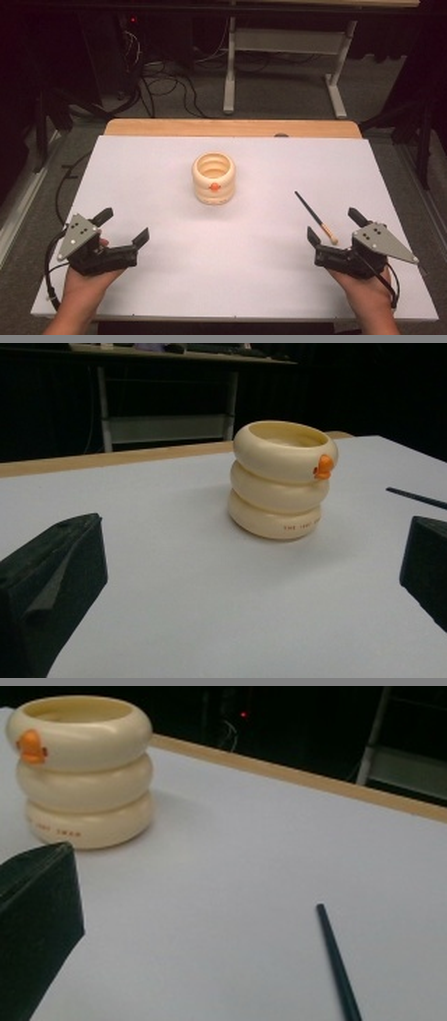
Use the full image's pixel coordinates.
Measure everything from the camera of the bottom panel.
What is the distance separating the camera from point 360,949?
0.250 meters

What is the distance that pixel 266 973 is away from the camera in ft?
0.759

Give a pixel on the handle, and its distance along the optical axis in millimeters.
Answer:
[339,980], 224 millimeters

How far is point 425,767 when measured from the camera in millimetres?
1540

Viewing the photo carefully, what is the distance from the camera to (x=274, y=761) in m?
1.815

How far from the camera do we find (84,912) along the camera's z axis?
0.868ft

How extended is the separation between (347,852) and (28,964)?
31.0cm

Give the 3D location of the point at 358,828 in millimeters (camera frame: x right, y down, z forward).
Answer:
(130, -24, 383)

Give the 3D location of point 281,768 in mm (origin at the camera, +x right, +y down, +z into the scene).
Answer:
(81, -117, 551)

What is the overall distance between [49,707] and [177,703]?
1329mm

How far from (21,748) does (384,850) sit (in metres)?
0.294

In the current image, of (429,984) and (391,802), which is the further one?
(391,802)

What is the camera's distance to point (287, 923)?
0.267m

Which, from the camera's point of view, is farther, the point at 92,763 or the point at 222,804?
the point at 222,804

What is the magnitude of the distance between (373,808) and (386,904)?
164mm

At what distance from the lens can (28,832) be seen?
1.117 ft

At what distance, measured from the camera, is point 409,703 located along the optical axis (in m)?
1.479

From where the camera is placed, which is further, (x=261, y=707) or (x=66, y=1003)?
(x=261, y=707)
